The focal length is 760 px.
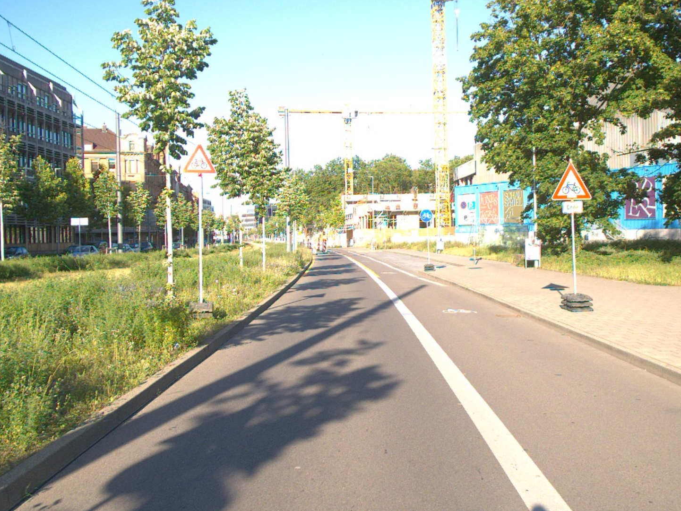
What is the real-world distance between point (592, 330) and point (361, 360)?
447 cm

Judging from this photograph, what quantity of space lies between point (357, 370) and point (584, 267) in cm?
2134

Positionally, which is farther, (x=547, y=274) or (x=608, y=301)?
(x=547, y=274)

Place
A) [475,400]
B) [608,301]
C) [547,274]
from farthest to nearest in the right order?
[547,274]
[608,301]
[475,400]

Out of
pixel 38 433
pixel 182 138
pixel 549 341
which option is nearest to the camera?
pixel 38 433

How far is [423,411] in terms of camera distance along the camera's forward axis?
6961 mm

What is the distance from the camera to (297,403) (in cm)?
721

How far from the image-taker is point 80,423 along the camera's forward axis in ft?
19.5

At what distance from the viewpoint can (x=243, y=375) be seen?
8656mm

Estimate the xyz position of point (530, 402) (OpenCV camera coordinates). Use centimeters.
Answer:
(180, 133, 720)

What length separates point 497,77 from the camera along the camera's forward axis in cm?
3727

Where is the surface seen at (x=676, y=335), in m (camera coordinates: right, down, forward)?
(4.98, 1.13, 11.12)

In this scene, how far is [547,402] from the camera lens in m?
7.18

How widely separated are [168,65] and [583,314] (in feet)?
29.2

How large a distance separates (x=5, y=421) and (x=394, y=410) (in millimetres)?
3211

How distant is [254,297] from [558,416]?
12046 millimetres

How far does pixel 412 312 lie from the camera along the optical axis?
53.0 feet

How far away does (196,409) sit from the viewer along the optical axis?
6.86 m

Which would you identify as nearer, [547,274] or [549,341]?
[549,341]

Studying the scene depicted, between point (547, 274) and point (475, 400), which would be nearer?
point (475, 400)

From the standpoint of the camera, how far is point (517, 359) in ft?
32.6

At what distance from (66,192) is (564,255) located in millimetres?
60883

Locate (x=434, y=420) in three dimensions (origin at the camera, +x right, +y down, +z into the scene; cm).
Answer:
(81, 135, 654)
